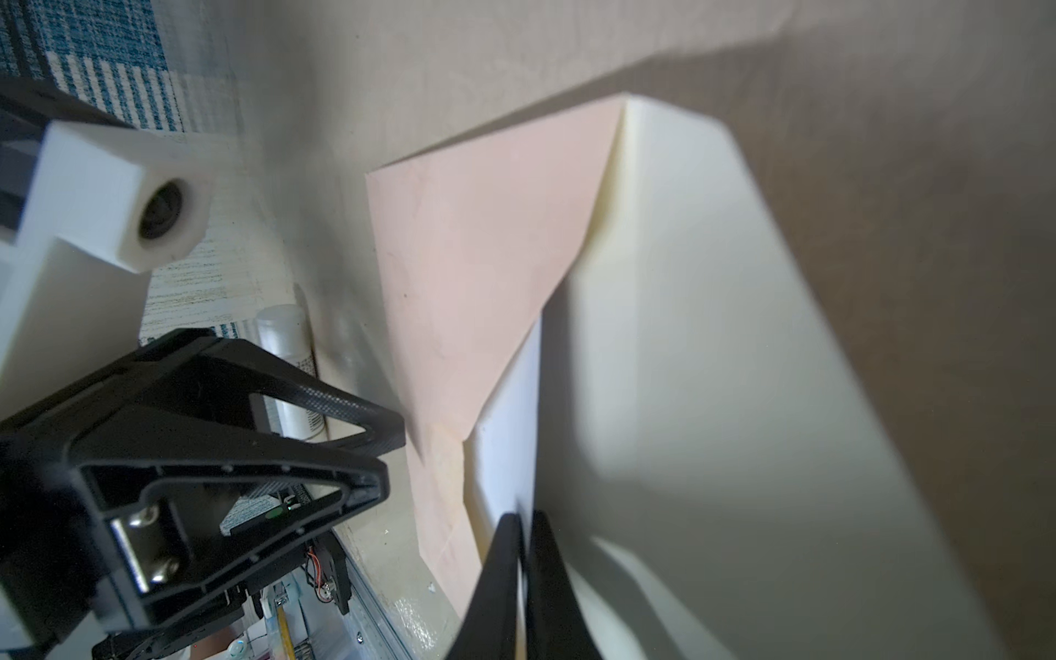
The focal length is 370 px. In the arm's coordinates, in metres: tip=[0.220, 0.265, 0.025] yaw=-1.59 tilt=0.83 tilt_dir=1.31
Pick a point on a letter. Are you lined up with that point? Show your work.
Letter: at (506, 411)
Where the gripper would land if it went straight down: (547, 514)
Offset right in the picture: about -0.011 m
Offset up in the picture: about 0.027 m
Picture right, in the arm's axes = (cos(yaw), sin(yaw)) = (cos(-1.59), sin(-1.59)) = (-0.019, -1.000)
Picture up, in the arm's axes = (-sin(yaw), cos(yaw)) = (1.000, -0.019)
Move = offset right * picture right + offset up * picture up = -0.011 * (-0.019, -1.000) + 0.027 * (1.000, -0.019) = (0.027, 0.010) m
Goal = tip + move = (0.220, 0.265) + (0.027, 0.010) = (0.247, 0.275) m
Distance to move = sqrt(0.027^2 + 0.010^2) = 0.029 m
Lined up (within 0.02 m)? 0.029 >= 0.02, so no
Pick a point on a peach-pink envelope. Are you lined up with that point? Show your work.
Peach-pink envelope: at (474, 257)
Where the gripper would land if it went straight down: (547, 514)
Offset right in the picture: about -0.019 m
Offset up in the picture: about 0.064 m
Picture right, in the arm's axes = (cos(yaw), sin(yaw)) = (cos(-1.59), sin(-1.59)) = (-0.019, -1.000)
Picture up, in the arm's axes = (-sin(yaw), cos(yaw)) = (1.000, -0.019)
Move = offset right * picture right + offset up * picture up = -0.019 * (-0.019, -1.000) + 0.064 * (1.000, -0.019) = (0.064, 0.018) m
Goal = tip + move = (0.220, 0.265) + (0.064, 0.018) = (0.284, 0.283) m
Distance to move = sqrt(0.064^2 + 0.018^2) = 0.066 m
Lined up (within 0.02 m)? 0.066 >= 0.02, so no
